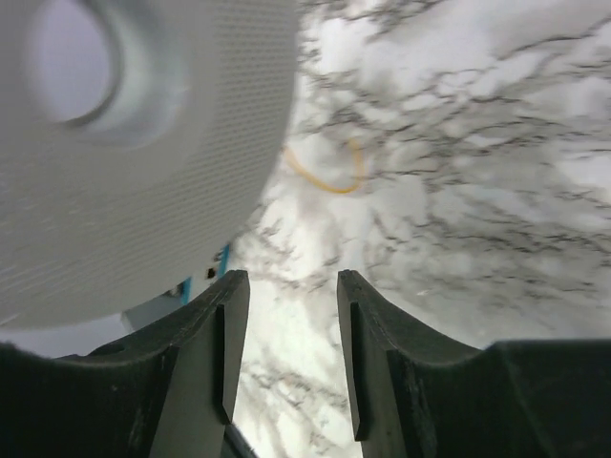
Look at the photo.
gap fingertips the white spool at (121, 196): 3 in.
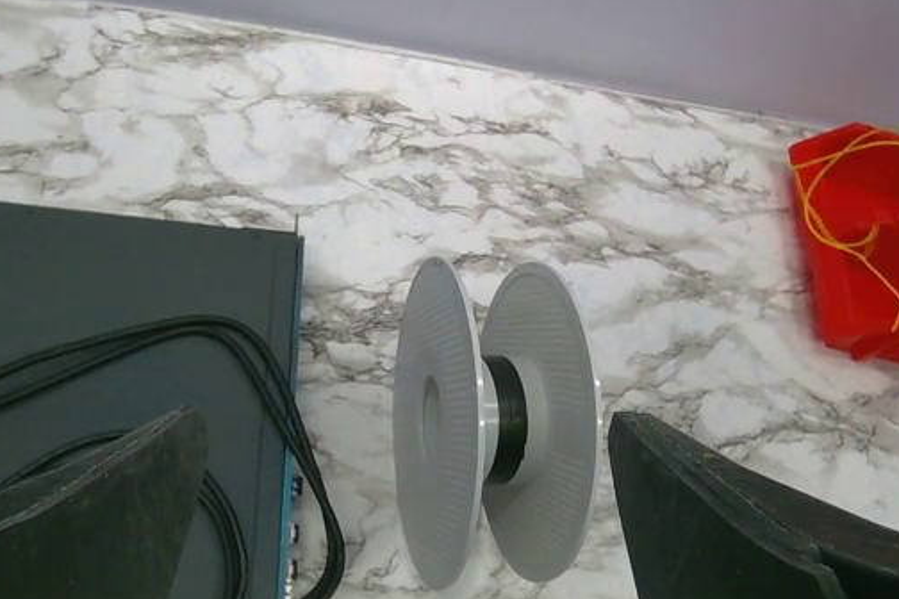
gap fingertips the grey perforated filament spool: 10 in.
